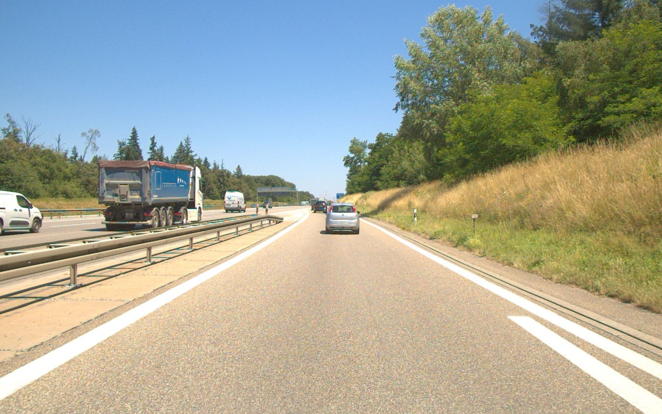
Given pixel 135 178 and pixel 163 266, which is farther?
pixel 135 178

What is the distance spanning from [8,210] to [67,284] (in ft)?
55.1

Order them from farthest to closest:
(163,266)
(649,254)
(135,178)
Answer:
1. (135,178)
2. (163,266)
3. (649,254)

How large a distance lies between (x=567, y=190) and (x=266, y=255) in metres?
8.87

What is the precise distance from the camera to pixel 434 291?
397 inches

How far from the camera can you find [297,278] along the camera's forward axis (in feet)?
37.6

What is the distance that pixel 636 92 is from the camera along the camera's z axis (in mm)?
33066

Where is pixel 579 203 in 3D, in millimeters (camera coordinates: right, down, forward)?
(6616, -103, 15384)

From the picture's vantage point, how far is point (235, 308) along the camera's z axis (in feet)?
27.4

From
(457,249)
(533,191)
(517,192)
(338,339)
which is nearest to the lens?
(338,339)

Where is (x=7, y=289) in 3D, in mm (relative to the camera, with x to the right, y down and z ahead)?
(-5427, 1323, 9782)

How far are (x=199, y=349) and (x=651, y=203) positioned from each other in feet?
33.1

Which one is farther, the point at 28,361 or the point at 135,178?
the point at 135,178

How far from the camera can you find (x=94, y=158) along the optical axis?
26.8 m

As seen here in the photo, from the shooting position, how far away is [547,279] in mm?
11462

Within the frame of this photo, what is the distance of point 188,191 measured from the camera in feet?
120

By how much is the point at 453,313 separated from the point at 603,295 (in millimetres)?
3097

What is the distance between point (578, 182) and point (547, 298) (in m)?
9.53

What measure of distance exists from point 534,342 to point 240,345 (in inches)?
126

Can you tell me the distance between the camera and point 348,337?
21.4 feet

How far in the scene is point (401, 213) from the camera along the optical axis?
46.2 metres

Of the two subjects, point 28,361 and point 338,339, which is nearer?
point 28,361

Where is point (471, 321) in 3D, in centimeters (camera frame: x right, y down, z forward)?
(182, 141, 753)
